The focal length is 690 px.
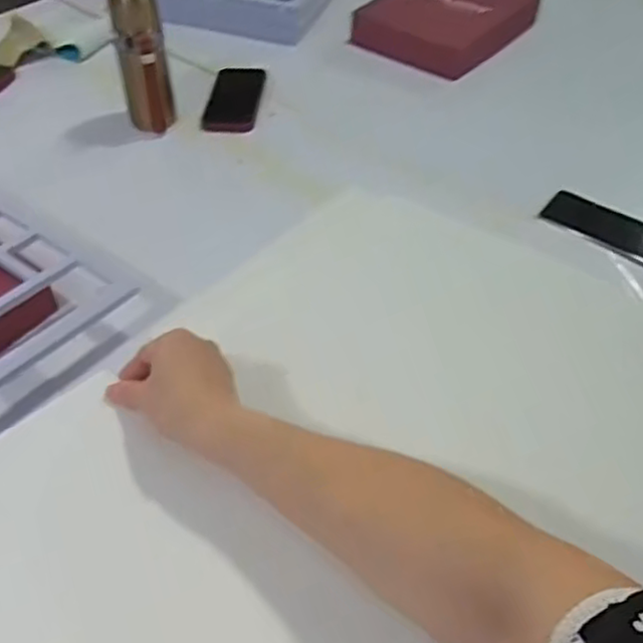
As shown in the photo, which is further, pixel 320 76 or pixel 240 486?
pixel 320 76

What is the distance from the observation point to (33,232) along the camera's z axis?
0.74 metres

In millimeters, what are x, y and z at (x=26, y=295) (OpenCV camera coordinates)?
(-292, -25, 680)

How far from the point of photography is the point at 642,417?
2.477 feet

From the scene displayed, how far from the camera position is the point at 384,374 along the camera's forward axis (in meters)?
0.78

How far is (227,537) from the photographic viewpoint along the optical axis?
434 millimetres

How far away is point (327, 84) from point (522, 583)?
0.92 m

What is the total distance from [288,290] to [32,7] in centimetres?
88.1

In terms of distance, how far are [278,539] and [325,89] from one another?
826 millimetres

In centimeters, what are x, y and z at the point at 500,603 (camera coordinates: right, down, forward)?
(8.5, 13.4, 32.9)

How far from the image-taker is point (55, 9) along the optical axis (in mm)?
1257

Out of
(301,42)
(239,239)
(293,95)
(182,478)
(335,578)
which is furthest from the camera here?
(301,42)

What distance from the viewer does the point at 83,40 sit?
3.765ft

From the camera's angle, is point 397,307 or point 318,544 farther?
point 397,307

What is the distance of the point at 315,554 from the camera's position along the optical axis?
1.340 feet

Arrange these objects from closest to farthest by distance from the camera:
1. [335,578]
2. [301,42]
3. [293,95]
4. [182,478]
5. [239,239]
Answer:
[335,578], [182,478], [239,239], [293,95], [301,42]

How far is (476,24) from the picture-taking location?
3.873 feet

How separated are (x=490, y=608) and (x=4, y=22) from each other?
1.21 metres

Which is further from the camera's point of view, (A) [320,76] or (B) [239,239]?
(A) [320,76]

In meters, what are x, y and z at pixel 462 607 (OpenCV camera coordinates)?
(0.070, 0.141, 0.342)

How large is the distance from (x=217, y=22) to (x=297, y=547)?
1.05 metres

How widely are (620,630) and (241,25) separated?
116.5 centimetres

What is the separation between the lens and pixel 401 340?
2.579 feet
